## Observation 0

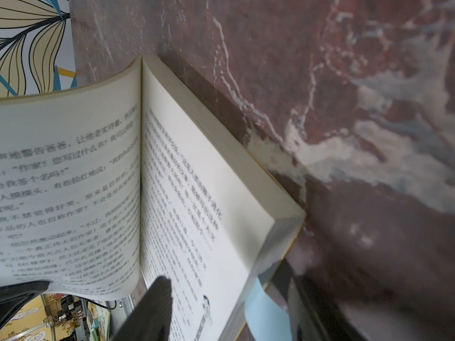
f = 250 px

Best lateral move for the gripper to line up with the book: left.
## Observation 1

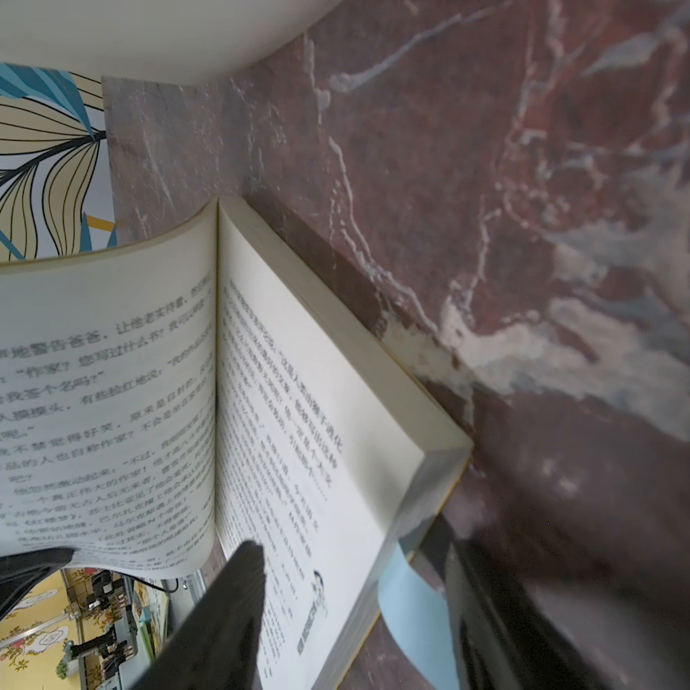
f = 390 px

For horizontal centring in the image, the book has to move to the right.
